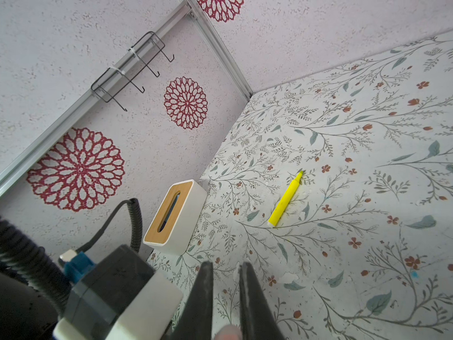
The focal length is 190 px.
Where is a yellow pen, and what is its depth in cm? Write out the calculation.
Position in the image: (286, 199)
Edges: (270, 225), (302, 171)
Span in the image = √((302 − 270)² + (225 − 171)²) = 63 px
Physical span ≈ 11.9 cm
Depth = focal length × physical span / span in the image = 190 × 11.9 / 63 = 35.9 cm
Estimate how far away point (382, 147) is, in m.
0.316
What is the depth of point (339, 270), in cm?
25.5
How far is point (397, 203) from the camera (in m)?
0.258
